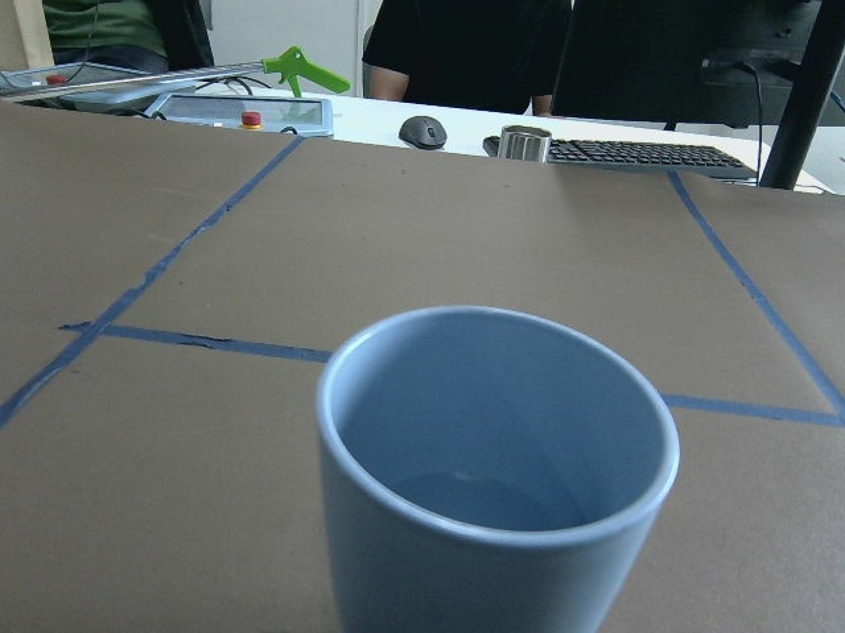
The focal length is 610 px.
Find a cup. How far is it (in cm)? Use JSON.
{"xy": [493, 467], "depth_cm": 18.9}
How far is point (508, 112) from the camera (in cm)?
150.9
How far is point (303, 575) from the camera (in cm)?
21.0
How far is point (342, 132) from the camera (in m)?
1.063
